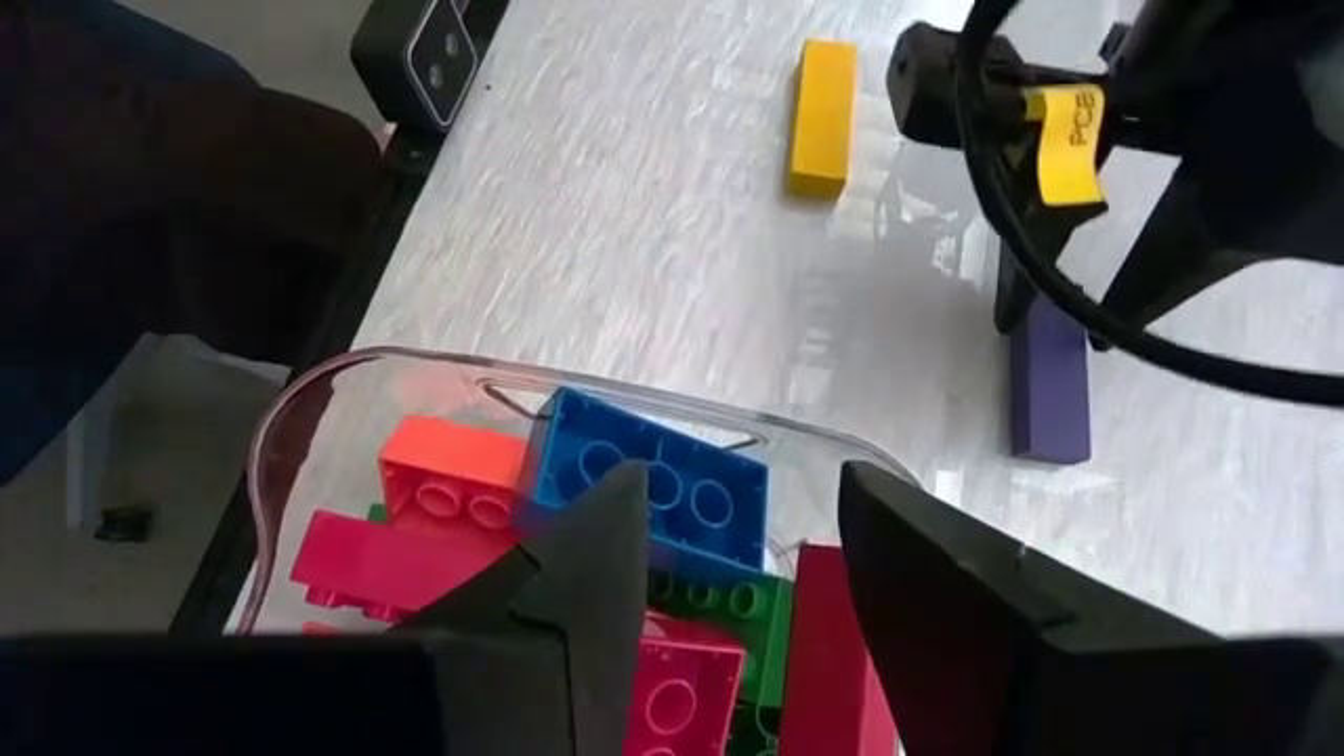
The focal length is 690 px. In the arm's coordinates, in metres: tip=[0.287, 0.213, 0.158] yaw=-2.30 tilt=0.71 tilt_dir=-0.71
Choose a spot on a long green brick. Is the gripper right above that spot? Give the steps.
Long green brick: pixel (748, 607)
Going straight down, the gripper lands at: (717, 549)
Offset right in the picture ≈ 0.008 m
Offset up in the picture ≈ -0.014 m
Picture right, in the arm's axes = (cos(yaw), sin(yaw)) = (cos(-2.30), sin(-2.30)) = (-0.666, -0.746)
Picture up, in the arm's axes = (-sin(yaw), cos(yaw)) = (0.746, -0.666)
Move = offset right · picture right + offset up · picture up = 0.008 · (-0.666, -0.746) + (-0.014) · (0.746, -0.666) = (-0.016, 0.003) m
Target = tip + move = (0.287, 0.213) + (-0.016, 0.003) = (0.271, 0.216) m
Distance to move = √((-0.016)² + 0.003²) = 0.016 m
Lined up (within 0.02 m)? 0.016 < 0.02, so yes
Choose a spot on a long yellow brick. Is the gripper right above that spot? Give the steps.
Long yellow brick: pixel (828, 70)
Going straight down, the gripper lands at: (717, 549)
Offset right in the picture ≈ 0.061 m
Offset up in the picture ≈ 0.229 m
Picture right, in the arm's axes = (cos(yaw), sin(yaw)) = (cos(-2.30), sin(-2.30)) = (-0.666, -0.746)
Picture up, in the arm's axes = (-sin(yaw), cos(yaw)) = (0.746, -0.666)
Move = offset right · picture right + offset up · picture up = 0.061 · (-0.666, -0.746) + 0.229 · (0.746, -0.666) = (0.130, -0.198) m
Target = tip + move = (0.287, 0.213) + (0.130, -0.198) = (0.417, 0.015) m
Distance to move = √(0.130² + (-0.198)²) = 0.237 m
Lined up (within 0.02 m)? 0.237 ≥ 0.02, so no
